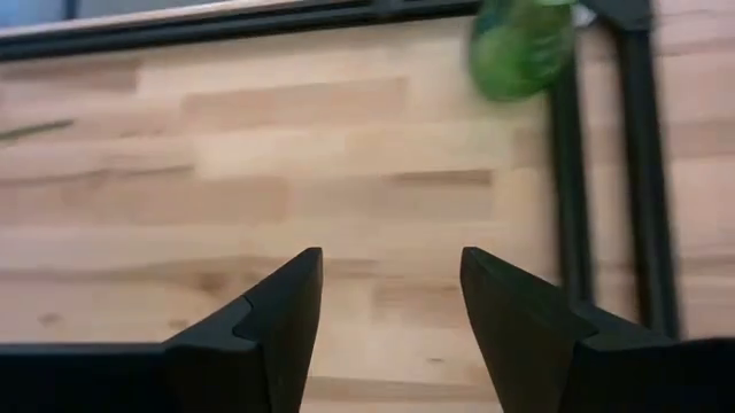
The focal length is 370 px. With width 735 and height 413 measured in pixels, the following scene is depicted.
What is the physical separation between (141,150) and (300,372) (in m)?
0.370

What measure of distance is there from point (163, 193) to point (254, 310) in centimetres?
34.6

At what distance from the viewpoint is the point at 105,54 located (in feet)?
1.282

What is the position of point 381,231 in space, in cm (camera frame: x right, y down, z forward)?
(1.4, 2.2, 32.3)

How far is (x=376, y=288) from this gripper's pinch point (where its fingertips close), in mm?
216

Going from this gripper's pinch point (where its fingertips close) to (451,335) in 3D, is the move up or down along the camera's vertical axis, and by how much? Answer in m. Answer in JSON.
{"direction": "down", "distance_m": 0.088}

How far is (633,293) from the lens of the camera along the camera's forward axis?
0.896 feet

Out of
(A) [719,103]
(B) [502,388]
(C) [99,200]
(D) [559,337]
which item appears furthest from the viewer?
(C) [99,200]

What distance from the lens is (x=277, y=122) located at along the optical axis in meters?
0.349

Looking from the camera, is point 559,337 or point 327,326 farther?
point 327,326

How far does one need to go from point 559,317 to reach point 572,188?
10.16 inches

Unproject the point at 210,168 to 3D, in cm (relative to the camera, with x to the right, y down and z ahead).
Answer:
(-14.8, -3.6, 35.7)

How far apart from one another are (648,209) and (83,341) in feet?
1.671

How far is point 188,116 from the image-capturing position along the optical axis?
36.6cm

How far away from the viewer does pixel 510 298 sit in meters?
0.078

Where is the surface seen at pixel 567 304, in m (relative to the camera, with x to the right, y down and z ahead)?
(0.039, 0.019, 0.071)

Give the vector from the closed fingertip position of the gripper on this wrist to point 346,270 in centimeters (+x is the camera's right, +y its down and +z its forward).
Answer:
(-2.7, 3.8, 21.6)

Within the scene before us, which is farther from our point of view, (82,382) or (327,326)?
(327,326)

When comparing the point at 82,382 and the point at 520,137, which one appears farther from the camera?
the point at 520,137

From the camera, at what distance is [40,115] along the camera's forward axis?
0.397 meters

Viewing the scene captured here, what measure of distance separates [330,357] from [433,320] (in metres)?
0.094

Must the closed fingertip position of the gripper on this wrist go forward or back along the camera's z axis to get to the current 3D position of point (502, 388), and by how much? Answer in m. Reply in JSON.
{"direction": "back", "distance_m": 0.026}

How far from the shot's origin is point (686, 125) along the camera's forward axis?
0.276 m

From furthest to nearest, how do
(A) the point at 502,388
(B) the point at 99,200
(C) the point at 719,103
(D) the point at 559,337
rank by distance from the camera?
(B) the point at 99,200, (C) the point at 719,103, (A) the point at 502,388, (D) the point at 559,337

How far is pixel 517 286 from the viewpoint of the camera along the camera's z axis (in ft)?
0.260

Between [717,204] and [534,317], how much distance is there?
300 millimetres

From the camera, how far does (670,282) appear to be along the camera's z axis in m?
0.263
